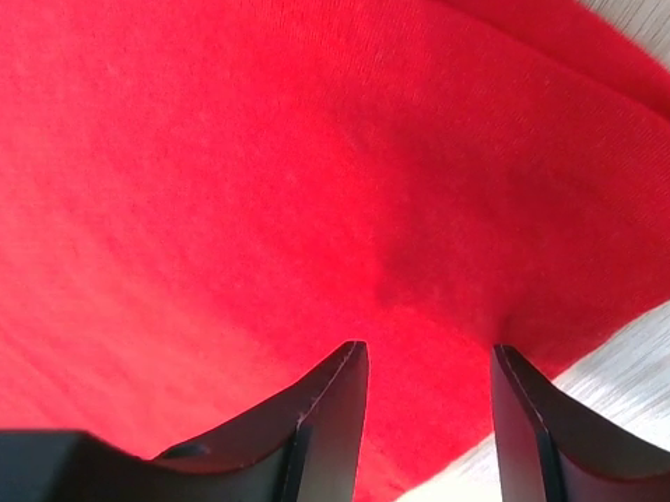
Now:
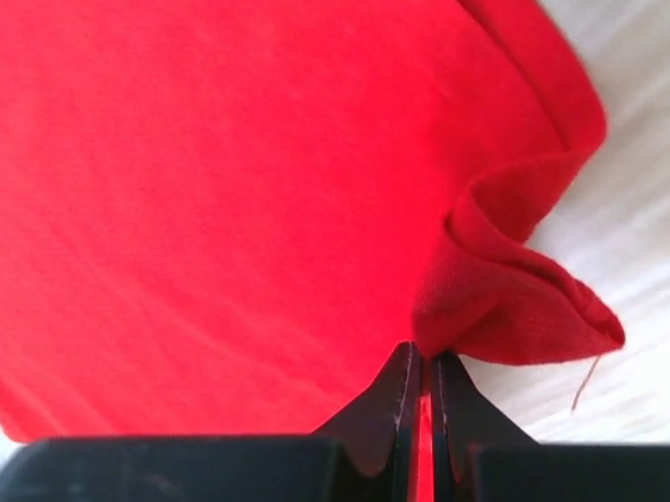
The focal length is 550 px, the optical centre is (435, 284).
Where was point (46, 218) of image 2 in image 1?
out of view
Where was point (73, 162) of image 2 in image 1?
out of view
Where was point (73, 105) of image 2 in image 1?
out of view
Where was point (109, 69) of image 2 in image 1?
out of view
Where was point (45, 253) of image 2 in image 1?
out of view
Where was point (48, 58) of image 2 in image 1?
out of view
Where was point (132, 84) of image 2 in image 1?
out of view
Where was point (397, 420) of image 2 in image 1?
on the gripper
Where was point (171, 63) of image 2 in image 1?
out of view
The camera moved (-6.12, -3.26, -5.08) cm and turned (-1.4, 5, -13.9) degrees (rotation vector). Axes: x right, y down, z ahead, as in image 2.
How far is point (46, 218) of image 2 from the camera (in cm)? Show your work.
Match in image 1: out of view, so can't triangulate
Depth by eye ≈ 29.1 cm
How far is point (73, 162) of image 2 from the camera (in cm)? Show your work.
Match in image 1: out of view, so can't triangulate
Depth by eye ≈ 25.3 cm
